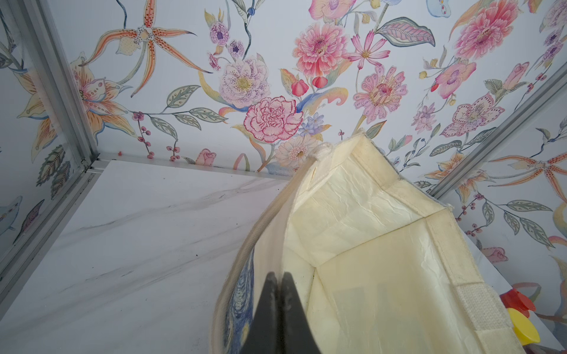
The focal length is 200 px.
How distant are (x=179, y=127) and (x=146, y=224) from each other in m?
0.23

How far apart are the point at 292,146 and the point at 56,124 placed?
1.741 ft

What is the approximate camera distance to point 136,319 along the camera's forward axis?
0.30 meters

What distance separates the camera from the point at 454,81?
21.49 inches

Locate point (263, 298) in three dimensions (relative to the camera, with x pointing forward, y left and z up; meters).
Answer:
(0.077, 0.007, -0.046)

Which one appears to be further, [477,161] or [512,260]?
[477,161]

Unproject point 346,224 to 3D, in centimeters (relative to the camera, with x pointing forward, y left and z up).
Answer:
(29.1, -9.6, -7.2)

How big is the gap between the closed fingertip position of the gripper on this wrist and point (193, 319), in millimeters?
311

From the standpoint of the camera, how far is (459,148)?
0.71 m

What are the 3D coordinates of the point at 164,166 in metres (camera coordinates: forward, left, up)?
(0.517, 0.303, 0.015)

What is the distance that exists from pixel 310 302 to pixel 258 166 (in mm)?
379

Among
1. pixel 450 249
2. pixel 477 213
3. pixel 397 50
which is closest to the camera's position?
pixel 450 249

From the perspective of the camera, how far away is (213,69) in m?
0.43

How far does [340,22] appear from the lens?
414 mm

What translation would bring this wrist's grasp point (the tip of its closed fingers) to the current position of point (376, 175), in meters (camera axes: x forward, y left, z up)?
(0.139, -0.113, 0.047)

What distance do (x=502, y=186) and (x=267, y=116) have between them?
80.5 cm

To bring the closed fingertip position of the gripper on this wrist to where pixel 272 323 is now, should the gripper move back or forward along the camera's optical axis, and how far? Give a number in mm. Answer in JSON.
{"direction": "back", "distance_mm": 30}

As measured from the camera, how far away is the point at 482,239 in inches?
27.30

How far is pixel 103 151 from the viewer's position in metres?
0.50

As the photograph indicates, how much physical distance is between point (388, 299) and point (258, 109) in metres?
0.44

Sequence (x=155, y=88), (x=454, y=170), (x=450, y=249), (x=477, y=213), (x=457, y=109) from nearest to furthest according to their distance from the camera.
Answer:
1. (x=450, y=249)
2. (x=155, y=88)
3. (x=457, y=109)
4. (x=477, y=213)
5. (x=454, y=170)

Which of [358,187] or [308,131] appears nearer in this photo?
[358,187]

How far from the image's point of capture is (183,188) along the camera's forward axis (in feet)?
1.59

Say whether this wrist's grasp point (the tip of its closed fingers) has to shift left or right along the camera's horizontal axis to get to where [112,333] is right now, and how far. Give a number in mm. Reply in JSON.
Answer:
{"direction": "left", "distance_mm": 238}

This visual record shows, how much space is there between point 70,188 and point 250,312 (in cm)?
54.5

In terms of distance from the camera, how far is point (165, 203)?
0.45 m

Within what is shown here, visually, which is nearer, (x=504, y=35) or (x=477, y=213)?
(x=504, y=35)
